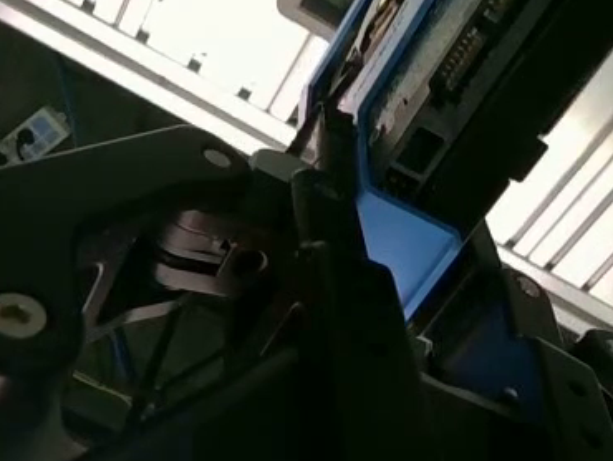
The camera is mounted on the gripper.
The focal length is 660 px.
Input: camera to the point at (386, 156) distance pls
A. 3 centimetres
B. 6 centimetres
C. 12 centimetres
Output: C. 12 centimetres
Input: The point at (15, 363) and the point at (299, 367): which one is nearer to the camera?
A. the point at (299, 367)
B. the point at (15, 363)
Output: B. the point at (15, 363)
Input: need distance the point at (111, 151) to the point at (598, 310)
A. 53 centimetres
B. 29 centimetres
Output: A. 53 centimetres
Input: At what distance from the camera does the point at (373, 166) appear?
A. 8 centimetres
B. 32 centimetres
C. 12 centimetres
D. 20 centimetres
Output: C. 12 centimetres
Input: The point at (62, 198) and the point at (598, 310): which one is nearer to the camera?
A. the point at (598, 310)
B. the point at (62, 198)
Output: B. the point at (62, 198)
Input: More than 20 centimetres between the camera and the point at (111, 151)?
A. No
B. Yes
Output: A. No
